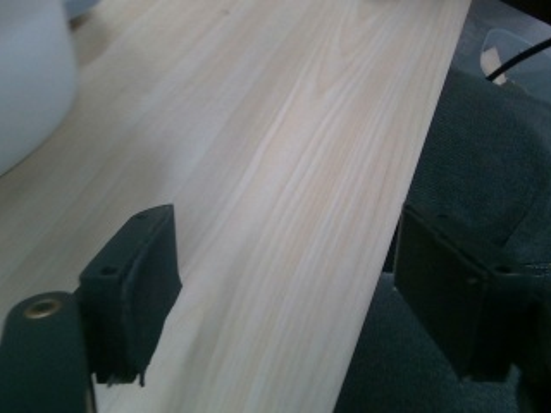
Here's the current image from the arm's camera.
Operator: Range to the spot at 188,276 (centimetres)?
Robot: About 16.8 centimetres.
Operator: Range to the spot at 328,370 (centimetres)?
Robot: About 16.7 centimetres.
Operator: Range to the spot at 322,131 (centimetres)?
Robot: About 22.1 centimetres.
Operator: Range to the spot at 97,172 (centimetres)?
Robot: About 17.5 centimetres.
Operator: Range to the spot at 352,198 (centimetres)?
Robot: About 20.8 centimetres.
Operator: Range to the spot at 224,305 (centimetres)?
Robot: About 16.7 centimetres.
